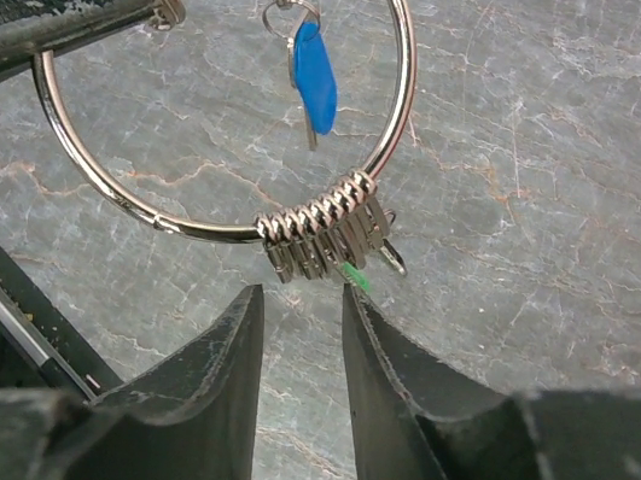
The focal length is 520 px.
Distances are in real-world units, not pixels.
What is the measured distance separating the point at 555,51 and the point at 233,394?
17.35 inches

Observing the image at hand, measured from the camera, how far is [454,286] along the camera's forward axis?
0.387 m

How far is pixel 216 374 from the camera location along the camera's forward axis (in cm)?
8.5

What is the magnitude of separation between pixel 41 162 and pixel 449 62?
0.365 metres

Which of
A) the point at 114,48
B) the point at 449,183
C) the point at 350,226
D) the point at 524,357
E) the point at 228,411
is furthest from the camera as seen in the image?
the point at 114,48

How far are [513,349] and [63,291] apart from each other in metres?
0.352

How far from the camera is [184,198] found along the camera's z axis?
1.408 ft

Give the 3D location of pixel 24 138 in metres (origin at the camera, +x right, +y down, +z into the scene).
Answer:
(-0.268, -0.093, 0.463)

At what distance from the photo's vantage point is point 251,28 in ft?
1.536

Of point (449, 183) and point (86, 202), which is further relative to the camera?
point (86, 202)

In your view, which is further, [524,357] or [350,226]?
[524,357]

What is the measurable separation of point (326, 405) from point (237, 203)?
173 millimetres

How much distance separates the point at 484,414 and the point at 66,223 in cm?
45.6

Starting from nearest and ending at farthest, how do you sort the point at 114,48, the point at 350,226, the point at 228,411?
the point at 228,411 → the point at 350,226 → the point at 114,48

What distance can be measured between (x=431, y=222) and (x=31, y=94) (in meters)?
0.381

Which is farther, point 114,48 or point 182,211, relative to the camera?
point 114,48

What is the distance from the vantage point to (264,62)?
0.457m

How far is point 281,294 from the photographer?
0.399 m

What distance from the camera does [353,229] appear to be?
0.447ft

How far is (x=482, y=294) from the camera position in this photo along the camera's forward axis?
1.257 ft

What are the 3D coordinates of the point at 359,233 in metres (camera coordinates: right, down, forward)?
(0.010, -0.002, 0.137)

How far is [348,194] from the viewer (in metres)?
0.134

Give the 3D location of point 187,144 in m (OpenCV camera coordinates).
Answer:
(-0.114, -0.082, 0.443)
